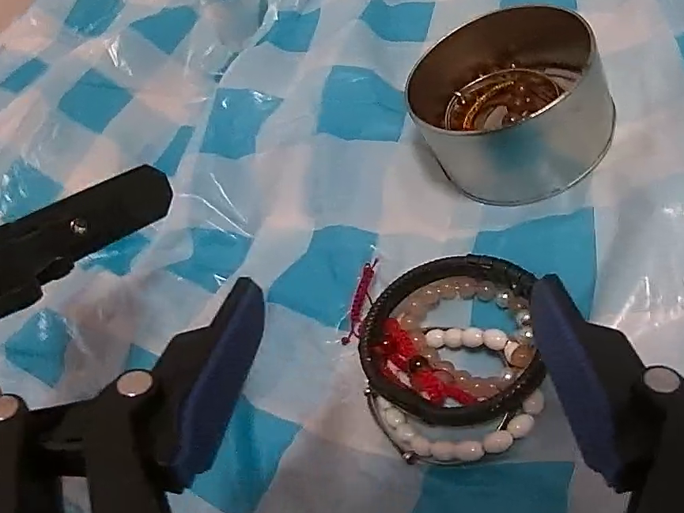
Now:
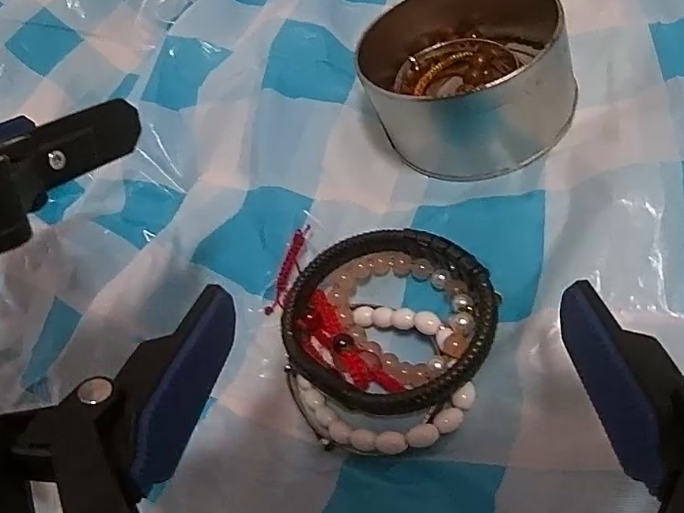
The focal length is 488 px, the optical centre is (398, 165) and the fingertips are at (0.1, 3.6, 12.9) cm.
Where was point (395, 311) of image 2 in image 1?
[464, 331]
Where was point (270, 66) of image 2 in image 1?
[323, 110]
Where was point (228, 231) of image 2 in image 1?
[298, 269]
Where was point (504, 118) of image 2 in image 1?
[549, 143]
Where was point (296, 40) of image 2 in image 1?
[345, 84]
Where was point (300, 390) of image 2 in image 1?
[380, 411]
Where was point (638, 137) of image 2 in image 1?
[674, 148]
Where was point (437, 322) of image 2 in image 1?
[504, 337]
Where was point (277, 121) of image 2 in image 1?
[335, 162]
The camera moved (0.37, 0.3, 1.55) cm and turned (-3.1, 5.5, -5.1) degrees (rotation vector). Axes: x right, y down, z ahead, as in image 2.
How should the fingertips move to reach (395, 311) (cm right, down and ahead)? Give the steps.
In image 1: (464, 331)
Lens distortion: small
With the camera's turn undone = (464, 331) rotated by (3.1, -5.5, 5.1) degrees = (403, 304)
Shift in x = 403 - 395 = 8 px, too small to triangulate
Depth by eye: about 17.2 cm
Right of the camera: about -0.1 cm
Down from the camera: about 5.3 cm
From the fingertips = (right, down, depth) - fingertips = (-0.1, 5.3, 17.2) - (0.1, 3.6, 12.9) = (-0.2, 1.7, 4.3) cm
Would closing now pinch that exact spot? no
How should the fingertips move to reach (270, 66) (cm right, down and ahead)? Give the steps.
In image 1: (323, 110)
Lens distortion: too large to triangulate
Depth by eye: about 26.6 cm
Right of the camera: about -7.2 cm
Down from the camera: about -5.6 cm
From the fingertips = (right, down, depth) - fingertips = (-7.2, -5.6, 26.6) - (0.1, 3.6, 12.9) = (-7.3, -9.2, 13.7) cm
Would closing now pinch that exact spot? no
